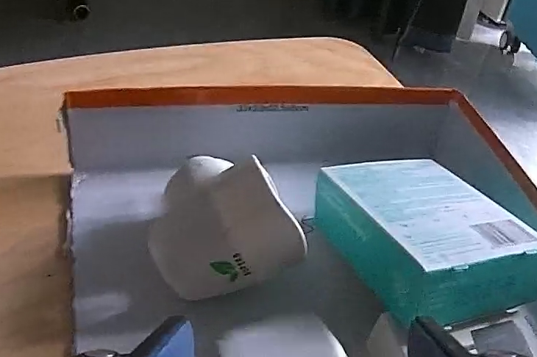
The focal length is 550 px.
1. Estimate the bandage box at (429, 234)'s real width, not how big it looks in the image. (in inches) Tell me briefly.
Close to 4.1 inches.
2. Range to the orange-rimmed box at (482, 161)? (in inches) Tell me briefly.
Depth: 11.5 inches.
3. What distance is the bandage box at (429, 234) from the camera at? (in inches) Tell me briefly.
About 8.2 inches from the camera.
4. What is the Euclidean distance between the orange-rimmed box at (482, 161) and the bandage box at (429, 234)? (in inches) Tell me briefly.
Estimated: 4.0 inches.
